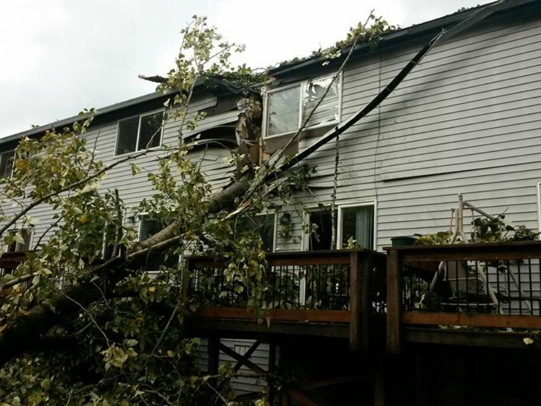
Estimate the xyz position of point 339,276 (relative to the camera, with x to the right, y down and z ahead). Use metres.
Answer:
(0.87, 0.92, 6.71)

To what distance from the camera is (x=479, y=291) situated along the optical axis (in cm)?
632

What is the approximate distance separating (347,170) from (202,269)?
10.5 ft

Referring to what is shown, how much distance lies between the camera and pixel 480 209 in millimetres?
7744

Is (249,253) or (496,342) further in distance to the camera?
(249,253)

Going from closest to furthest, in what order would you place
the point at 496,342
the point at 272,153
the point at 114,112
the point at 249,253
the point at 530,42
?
the point at 496,342 < the point at 249,253 < the point at 530,42 < the point at 272,153 < the point at 114,112

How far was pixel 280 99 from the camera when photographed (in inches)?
412

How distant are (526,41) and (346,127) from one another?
2950mm

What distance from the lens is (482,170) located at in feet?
26.0

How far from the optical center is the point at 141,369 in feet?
21.0

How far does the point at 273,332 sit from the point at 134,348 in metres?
2.23

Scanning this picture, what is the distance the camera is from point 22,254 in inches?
401

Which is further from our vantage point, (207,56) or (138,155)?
(207,56)

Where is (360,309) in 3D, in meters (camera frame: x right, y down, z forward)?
(1.00, 1.17, 5.89)

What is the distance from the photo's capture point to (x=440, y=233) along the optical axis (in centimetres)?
719

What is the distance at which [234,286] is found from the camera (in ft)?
24.3

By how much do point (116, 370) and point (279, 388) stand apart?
2225 millimetres

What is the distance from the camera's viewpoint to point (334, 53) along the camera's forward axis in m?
9.54

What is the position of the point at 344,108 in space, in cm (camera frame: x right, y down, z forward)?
(133, -171, 962)

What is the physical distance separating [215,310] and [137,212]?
239 cm

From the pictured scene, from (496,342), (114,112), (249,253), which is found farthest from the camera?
(114,112)

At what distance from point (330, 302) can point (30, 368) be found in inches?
175

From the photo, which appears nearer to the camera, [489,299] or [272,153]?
[489,299]
